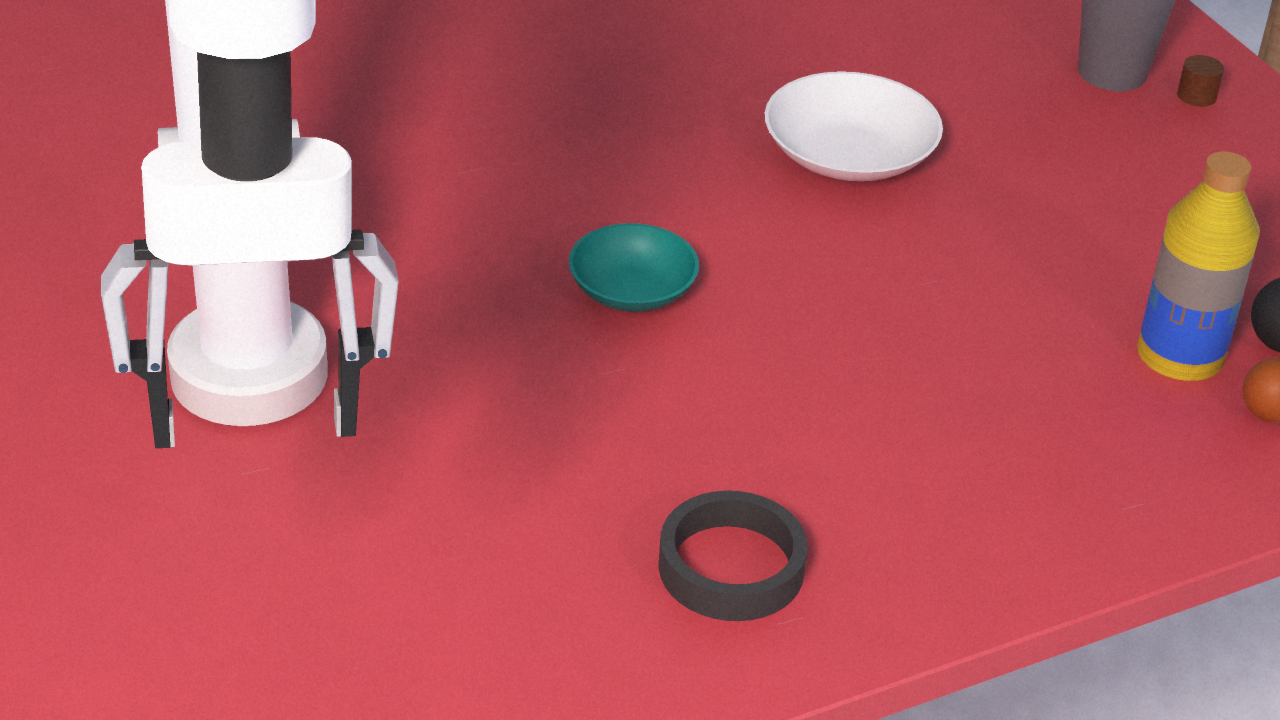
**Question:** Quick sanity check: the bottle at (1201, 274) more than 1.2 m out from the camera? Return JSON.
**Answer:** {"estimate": true}

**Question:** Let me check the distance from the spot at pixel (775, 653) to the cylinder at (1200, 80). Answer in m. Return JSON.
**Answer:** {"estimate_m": 0.74}

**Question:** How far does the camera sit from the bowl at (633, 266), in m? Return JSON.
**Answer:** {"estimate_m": 1.71}

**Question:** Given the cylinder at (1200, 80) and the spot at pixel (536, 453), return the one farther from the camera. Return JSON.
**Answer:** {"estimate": "cylinder at (1200, 80)"}

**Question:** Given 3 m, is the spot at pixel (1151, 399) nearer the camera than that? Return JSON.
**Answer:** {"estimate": true}

